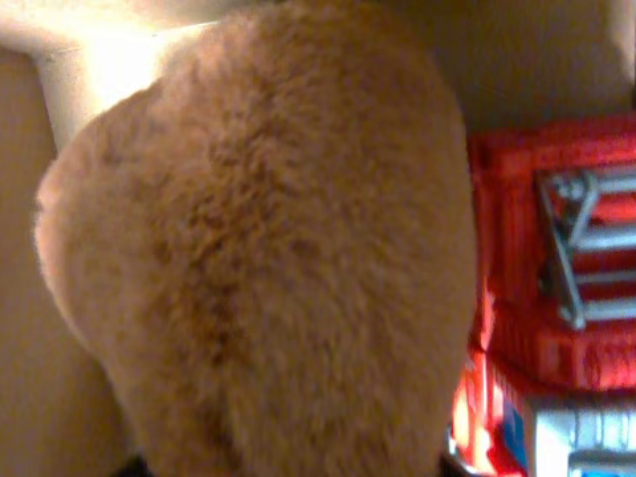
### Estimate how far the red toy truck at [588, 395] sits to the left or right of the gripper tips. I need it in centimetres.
5.7 centimetres to the right

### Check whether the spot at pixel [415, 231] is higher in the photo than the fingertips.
yes

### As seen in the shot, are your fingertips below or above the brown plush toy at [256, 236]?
below

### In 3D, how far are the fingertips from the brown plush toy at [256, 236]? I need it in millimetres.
45 millimetres

